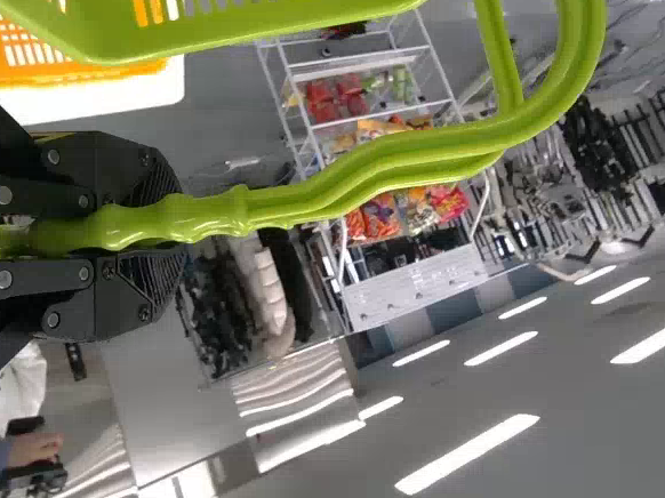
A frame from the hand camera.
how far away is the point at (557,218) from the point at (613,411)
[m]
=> The actual distance between the point at (613,411) and the point at (557,218) is close to 1.45 m.
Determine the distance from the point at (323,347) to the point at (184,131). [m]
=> The straight-line distance between the point at (323,347) and the point at (184,131) is 2.28 m.
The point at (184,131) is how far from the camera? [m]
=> The z-distance from the camera to the point at (184,131) is 2.82 m.
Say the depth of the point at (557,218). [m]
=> The range from the camera to the point at (557,218) is 3.34 m.
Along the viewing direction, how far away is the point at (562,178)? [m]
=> The z-distance from the camera to the point at (562,178) is 3.41 m.
